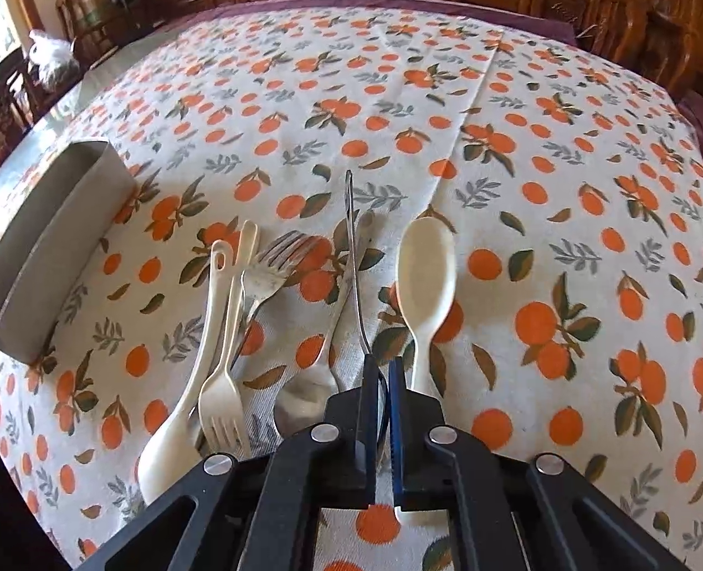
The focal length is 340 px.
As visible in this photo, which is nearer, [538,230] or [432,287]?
[432,287]

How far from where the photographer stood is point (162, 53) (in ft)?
1.68

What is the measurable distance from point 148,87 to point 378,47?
371 millimetres

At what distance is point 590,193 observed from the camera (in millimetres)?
209

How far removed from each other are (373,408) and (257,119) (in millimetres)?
296

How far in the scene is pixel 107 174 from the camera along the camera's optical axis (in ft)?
0.75

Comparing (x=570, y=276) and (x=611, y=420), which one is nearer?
(x=611, y=420)

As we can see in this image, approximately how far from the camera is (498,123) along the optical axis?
0.26m

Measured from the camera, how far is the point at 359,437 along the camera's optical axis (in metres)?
0.08

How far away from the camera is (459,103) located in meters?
0.28

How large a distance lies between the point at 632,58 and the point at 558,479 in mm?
708

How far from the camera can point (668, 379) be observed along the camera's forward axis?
135mm

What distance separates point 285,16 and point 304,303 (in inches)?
24.10

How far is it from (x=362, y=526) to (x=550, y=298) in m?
0.16

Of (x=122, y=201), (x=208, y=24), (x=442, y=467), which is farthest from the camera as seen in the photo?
(x=208, y=24)

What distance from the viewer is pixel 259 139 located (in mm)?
275

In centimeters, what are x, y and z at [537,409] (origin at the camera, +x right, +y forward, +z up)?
(9.3, 14.6, -6.4)

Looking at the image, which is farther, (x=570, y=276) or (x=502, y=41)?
(x=502, y=41)

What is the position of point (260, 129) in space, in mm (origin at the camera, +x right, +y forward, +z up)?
(-86, 283, 142)

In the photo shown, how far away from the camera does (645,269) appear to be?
6.79 inches

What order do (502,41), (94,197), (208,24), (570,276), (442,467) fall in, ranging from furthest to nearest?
1. (208,24)
2. (502,41)
3. (94,197)
4. (570,276)
5. (442,467)

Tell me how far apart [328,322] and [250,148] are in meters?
0.18

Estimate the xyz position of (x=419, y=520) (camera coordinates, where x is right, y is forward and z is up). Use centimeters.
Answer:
(2.9, 12.9, -10.9)
